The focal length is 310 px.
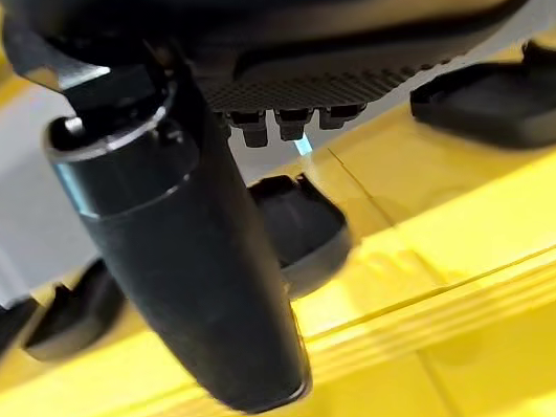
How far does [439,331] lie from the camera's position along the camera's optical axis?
0.291 m

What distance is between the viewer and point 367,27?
0.062 meters

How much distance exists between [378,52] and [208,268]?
2.33 inches

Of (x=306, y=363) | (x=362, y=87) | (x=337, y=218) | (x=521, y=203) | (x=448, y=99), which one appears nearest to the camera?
(x=362, y=87)

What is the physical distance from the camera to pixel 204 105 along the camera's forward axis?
0.071 m

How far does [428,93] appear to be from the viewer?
22.33 inches

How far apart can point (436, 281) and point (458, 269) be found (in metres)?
0.019

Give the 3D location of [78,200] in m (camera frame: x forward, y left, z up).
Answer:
(0.067, 0.043, 0.002)

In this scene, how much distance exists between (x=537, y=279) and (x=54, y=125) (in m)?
0.336

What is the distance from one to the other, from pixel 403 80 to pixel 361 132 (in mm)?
580

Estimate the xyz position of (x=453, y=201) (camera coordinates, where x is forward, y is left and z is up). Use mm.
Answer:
(337, -180, 7)

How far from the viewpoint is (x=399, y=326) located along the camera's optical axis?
281 mm

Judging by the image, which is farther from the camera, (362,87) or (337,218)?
(337,218)

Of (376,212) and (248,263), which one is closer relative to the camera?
(248,263)

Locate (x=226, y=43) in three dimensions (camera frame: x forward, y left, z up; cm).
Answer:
(6.3, 1.0, 3.2)

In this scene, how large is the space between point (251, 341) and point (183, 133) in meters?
0.055

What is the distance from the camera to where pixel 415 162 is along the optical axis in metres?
0.439

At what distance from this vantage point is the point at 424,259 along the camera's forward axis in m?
0.293

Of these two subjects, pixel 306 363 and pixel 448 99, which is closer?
pixel 306 363

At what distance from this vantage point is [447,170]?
39.0cm

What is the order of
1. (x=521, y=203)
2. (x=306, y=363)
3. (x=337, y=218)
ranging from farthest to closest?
(x=337, y=218) → (x=521, y=203) → (x=306, y=363)

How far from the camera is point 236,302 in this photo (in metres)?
0.079
